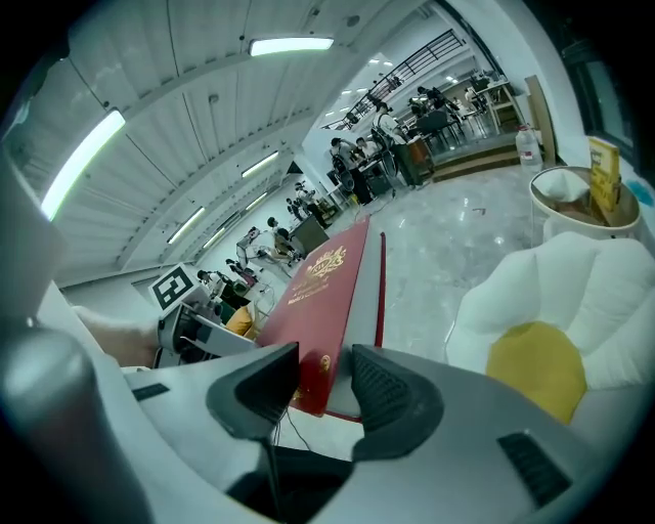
Q1. Quick one: depth of the book at [324, 288]?
A1. about 0.14 m

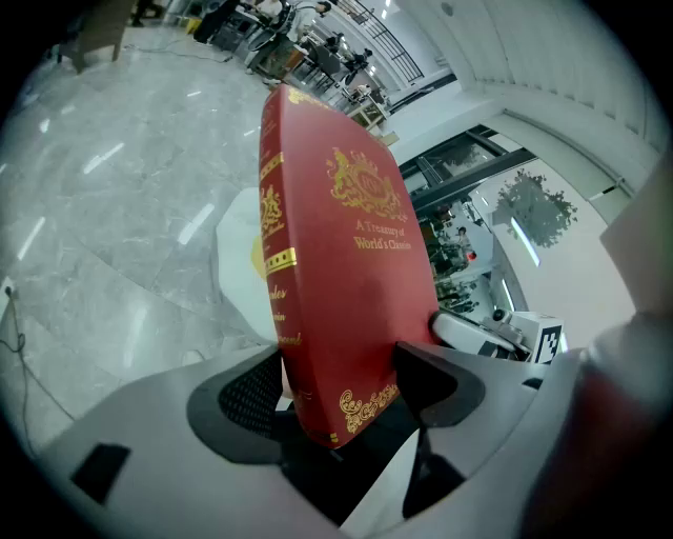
Q2. Quick one: depth of the book at [338, 263]?
A2. about 0.11 m

